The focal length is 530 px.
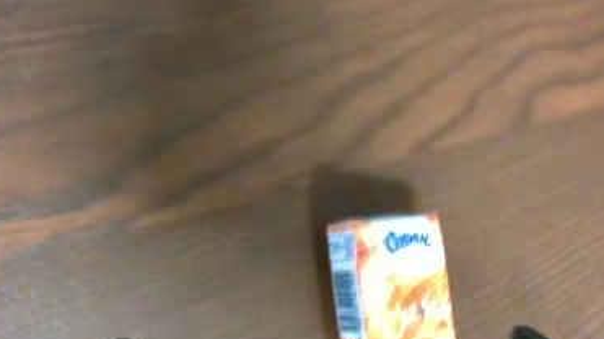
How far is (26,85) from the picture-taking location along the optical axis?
0.22 m

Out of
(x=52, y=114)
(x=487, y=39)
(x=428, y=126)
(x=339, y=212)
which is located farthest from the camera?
(x=487, y=39)

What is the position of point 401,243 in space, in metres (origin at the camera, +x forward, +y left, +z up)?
(0.201, -0.038, -0.028)

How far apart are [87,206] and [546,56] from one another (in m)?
0.27

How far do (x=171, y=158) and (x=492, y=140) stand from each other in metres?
0.17

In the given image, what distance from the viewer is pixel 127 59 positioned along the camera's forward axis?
0.764ft

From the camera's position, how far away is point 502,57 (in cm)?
30.3

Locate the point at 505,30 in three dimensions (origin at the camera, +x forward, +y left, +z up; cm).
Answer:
(30.7, -11.9, 8.1)

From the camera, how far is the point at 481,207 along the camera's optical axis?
28.2 cm

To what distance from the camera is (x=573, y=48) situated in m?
0.32

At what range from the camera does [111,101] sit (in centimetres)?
22.8

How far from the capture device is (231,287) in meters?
0.23

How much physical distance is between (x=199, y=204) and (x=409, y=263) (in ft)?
0.31

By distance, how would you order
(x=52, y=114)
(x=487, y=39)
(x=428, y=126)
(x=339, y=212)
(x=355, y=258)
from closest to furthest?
(x=355, y=258) < (x=52, y=114) < (x=339, y=212) < (x=428, y=126) < (x=487, y=39)

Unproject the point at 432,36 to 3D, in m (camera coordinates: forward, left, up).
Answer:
(0.289, -0.071, 0.072)

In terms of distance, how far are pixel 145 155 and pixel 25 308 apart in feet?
0.25

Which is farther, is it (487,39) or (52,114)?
(487,39)

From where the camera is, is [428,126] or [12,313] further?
[428,126]

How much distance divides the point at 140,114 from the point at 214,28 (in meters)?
0.05

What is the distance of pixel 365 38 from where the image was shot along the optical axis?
0.27 metres

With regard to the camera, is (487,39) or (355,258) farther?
(487,39)

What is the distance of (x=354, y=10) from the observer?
27.5 centimetres
